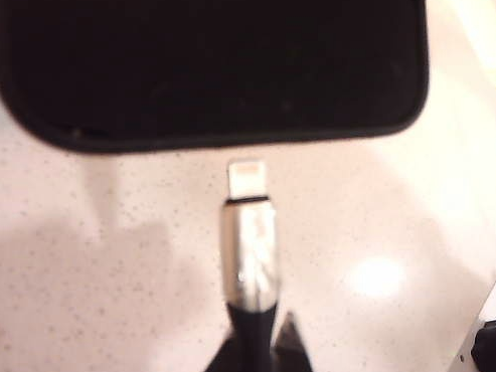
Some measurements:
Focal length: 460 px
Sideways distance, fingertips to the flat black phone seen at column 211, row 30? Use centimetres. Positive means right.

-0.7

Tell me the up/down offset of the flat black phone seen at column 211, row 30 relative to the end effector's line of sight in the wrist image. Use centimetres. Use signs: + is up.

5.9

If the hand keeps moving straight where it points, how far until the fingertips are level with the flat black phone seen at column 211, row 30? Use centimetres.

1.1

